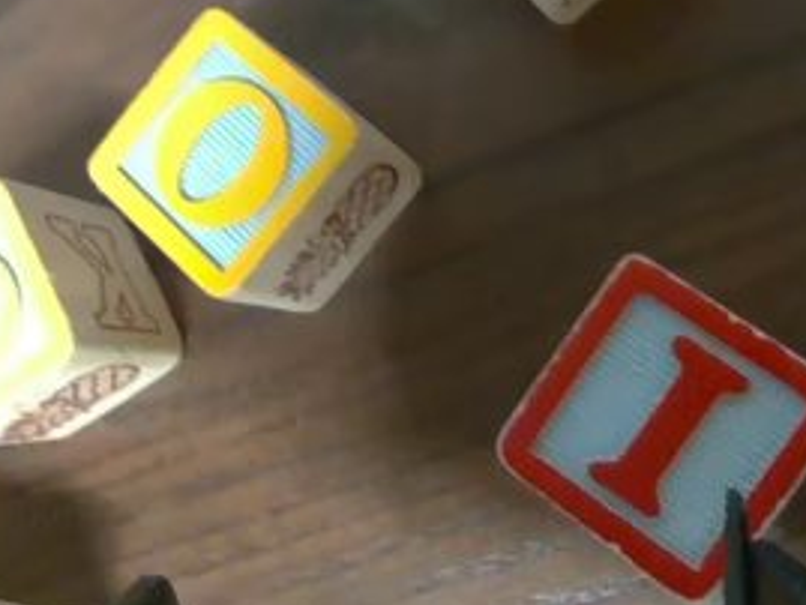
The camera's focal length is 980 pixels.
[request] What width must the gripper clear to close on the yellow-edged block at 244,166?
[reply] It's about 1.6 in across.
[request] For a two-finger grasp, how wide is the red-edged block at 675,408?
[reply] roughly 1.2 in
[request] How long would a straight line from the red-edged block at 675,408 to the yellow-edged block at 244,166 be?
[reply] I get 2.5 in.
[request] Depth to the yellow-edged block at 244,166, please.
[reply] 5.0 in.
